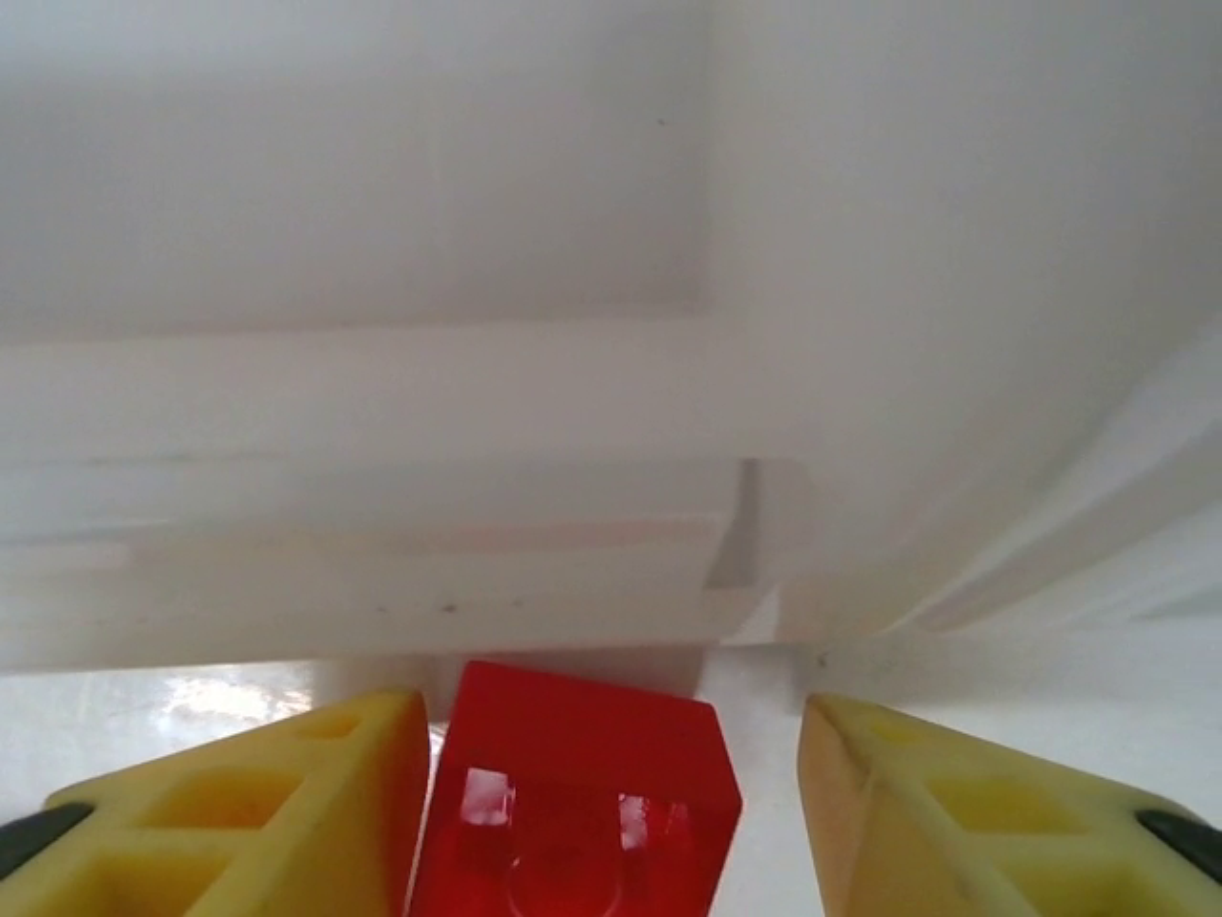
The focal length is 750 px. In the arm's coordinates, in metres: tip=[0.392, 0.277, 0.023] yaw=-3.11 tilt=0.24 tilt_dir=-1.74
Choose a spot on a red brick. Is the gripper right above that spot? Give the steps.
Red brick: at (573, 803)
Where the gripper would land: (618, 726)
Gap right in the image ≈ -0.006 m
Gap up in the image ≈ 0.000 m
Image right, in the arm's axes = (cos(yaw), sin(yaw)) = (cos(-3.11), sin(-3.11)) = (-1.000, -0.032)
Image up, in the arm's axes = (-sin(yaw), cos(yaw)) = (0.032, -1.000)
Move = gap right × image right + gap up × image up = -0.006 × (-1.000, -0.032) + 0.000 × (0.032, -1.000) = (0.006, 0.000) m
Goal = tip + move = (0.392, 0.277) + (0.006, 0.000) = (0.398, 0.277) m
Distance to move = √(0.006² + 0.000²) = 0.006 m
Lined up (within 0.02 m)? 0.006 < 0.02, so yes
